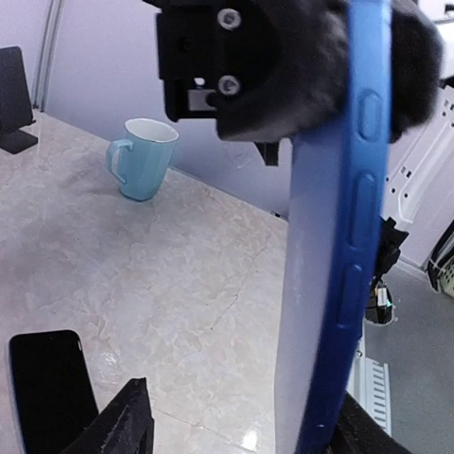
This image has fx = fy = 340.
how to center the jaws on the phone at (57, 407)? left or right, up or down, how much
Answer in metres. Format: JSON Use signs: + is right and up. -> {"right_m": -0.14, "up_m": -0.15}
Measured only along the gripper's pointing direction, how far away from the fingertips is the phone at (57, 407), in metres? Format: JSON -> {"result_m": 0.08}
